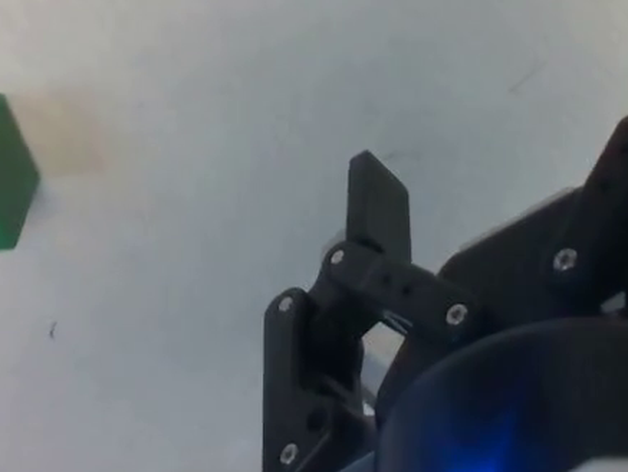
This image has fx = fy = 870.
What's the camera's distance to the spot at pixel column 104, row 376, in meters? 0.548 meters from the camera.
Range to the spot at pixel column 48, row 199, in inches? It's about 17.4 inches away.
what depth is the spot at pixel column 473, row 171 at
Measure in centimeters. About 43.0 centimeters.
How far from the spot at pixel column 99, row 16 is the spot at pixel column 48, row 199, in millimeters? Roughly 112 millimeters in a straight line.
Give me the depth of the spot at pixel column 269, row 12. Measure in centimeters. I'd say 36.6 centimeters.
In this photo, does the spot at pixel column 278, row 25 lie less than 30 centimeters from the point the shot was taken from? no
